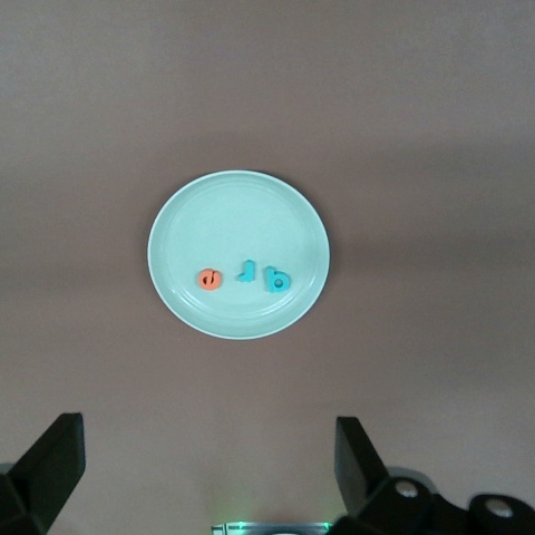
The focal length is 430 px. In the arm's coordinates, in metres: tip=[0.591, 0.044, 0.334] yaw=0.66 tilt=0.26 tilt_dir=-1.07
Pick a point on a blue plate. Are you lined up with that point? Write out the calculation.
Blue plate: pixel (229, 223)
Where the gripper would land: (241, 213)
Offset right in the picture ≈ -0.014 m
Offset up in the picture ≈ -0.012 m
Picture right, in the arm's axes = (cos(yaw), sin(yaw)) = (cos(0.66), sin(0.66)) = (0.790, 0.613)
Picture up, in the arm's axes = (-sin(yaw), cos(yaw)) = (-0.613, 0.790)
Move = offset right × picture right + offset up × picture up = -0.014 × (0.790, 0.613) + (-0.012) × (-0.613, 0.790) = (-0.004, -0.018) m
New position = tip + move = (0.591, 0.044) + (-0.004, -0.018) = (0.587, 0.026) m
Distance to move = √((-0.004)² + (-0.018)²) = 0.018 m
Lined up (within 0.02 m)? 0.018 < 0.02, so yes
